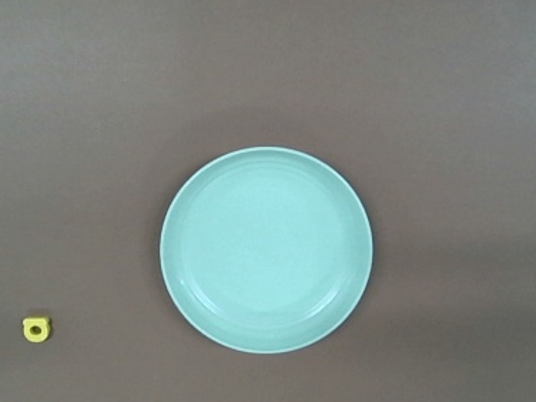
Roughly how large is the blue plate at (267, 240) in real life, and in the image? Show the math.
Real size ≈ 19.7 cm
Opposite edges: (160, 250), (371, 250)
Size in the image = 371 - 160 = 211 px
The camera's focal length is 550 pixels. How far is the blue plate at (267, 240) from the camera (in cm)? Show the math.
Distance = focal length · real size / size in the image = 550 · 19.7 / 211 = 51.4 cm
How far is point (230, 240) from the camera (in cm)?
53.3
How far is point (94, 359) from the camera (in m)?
0.564
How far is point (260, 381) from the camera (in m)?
0.567
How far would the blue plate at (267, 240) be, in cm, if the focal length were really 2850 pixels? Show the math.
Distance = focal length · real size / size in the image = 2850 · 19.7 / 211 = 266.1 cm
